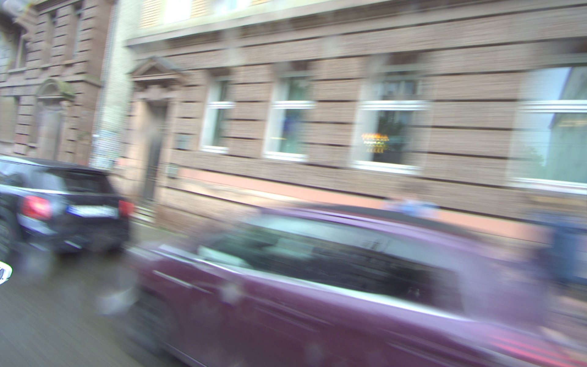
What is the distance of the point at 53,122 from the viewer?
11767 mm

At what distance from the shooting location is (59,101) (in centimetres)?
1109

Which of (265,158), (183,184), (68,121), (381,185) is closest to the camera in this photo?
(381,185)

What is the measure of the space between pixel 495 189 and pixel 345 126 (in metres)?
2.51

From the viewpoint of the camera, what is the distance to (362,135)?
572 cm

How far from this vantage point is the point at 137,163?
342 inches

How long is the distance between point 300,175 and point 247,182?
1.35 metres

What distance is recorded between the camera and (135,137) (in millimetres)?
8579

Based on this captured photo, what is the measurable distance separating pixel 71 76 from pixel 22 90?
4.59 meters

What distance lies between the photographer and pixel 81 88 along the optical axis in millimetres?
10598

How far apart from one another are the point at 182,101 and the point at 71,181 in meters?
3.40

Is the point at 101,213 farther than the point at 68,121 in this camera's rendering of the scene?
No

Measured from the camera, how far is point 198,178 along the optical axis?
733 centimetres

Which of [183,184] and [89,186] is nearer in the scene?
[89,186]

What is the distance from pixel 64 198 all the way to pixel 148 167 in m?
4.88

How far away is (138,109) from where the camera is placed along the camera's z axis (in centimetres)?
861

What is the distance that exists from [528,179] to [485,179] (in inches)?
29.6

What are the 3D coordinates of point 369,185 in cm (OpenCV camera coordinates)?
(127, -10, 516)

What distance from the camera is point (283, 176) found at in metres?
6.06

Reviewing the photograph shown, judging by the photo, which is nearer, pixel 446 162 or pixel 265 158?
pixel 446 162

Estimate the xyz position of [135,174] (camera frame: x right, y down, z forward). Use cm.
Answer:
(-458, -48, 869)

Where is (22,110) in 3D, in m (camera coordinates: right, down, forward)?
(-11.84, -3.40, 13.13)

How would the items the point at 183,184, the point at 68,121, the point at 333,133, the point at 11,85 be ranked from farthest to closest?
the point at 11,85 > the point at 68,121 > the point at 183,184 > the point at 333,133
